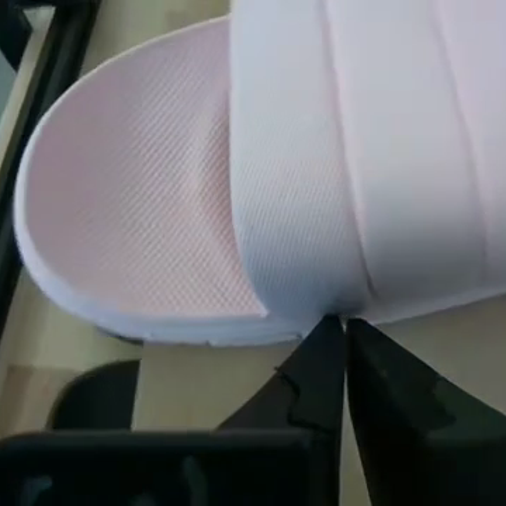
My fingers reach the textured footbed @ column 122, row 191 once I move 70 millimetres to the left, 24 millimetres up and 52 millimetres forward.
